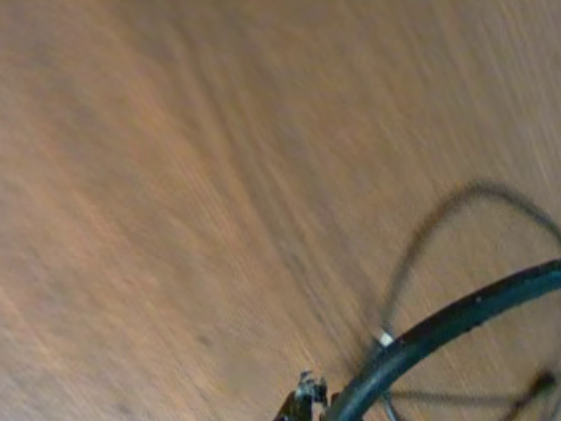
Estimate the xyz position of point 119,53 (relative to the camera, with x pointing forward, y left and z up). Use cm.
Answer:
(22.2, 6.5, 6.4)

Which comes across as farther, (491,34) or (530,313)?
(530,313)

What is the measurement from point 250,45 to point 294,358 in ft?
0.496

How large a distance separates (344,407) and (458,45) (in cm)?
24.9

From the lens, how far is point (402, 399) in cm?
28.0

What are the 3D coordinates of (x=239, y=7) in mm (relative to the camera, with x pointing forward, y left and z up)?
(238, 18, 91)

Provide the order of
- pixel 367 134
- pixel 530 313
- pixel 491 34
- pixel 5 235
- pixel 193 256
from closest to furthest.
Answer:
pixel 5 235 < pixel 193 256 < pixel 367 134 < pixel 491 34 < pixel 530 313

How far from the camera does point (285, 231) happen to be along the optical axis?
25.1 centimetres

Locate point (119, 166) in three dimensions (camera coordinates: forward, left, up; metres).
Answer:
(0.224, 0.066, 0.018)

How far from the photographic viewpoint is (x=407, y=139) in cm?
27.2

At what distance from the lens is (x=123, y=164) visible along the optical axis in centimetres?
22.5

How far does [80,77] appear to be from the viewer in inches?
8.55

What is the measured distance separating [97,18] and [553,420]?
35.4cm

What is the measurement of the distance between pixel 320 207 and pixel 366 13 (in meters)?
0.100

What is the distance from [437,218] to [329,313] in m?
0.082

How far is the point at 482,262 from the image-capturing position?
295mm

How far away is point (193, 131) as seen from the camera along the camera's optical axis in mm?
234

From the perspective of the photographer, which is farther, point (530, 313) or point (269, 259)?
point (530, 313)

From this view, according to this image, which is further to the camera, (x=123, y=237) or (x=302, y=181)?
(x=302, y=181)

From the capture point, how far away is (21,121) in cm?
21.1

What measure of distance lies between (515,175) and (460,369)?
4.76 inches

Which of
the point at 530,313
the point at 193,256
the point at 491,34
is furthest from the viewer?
the point at 530,313

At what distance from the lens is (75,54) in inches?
8.51
